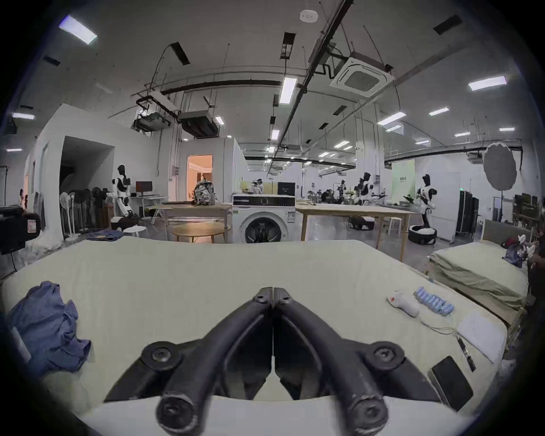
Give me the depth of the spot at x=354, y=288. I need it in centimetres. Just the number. 48.7
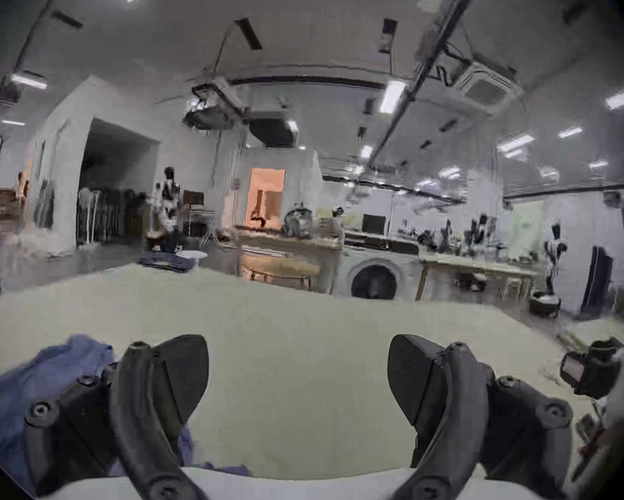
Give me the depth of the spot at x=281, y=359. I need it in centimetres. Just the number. 46.3
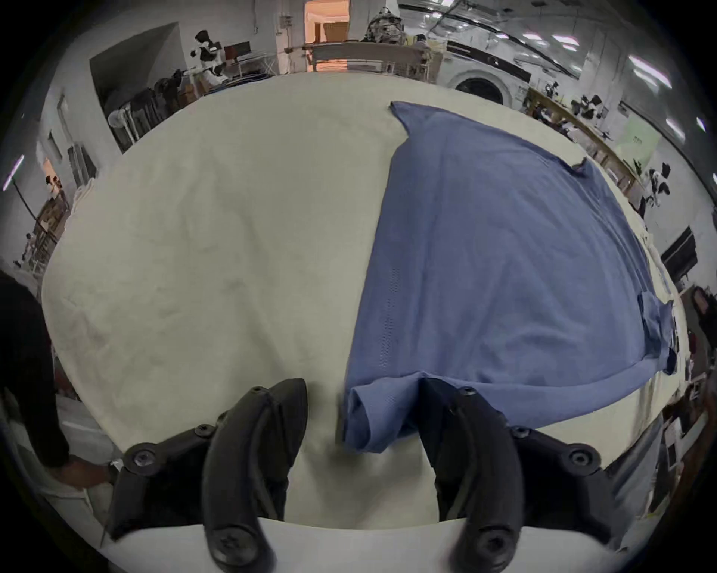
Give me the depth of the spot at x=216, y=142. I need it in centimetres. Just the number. 21.5
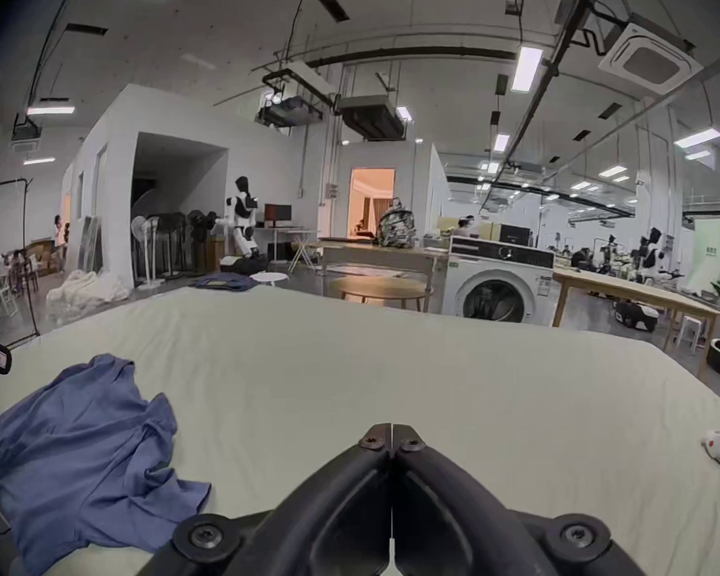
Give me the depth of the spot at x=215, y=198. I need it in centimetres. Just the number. 461.7
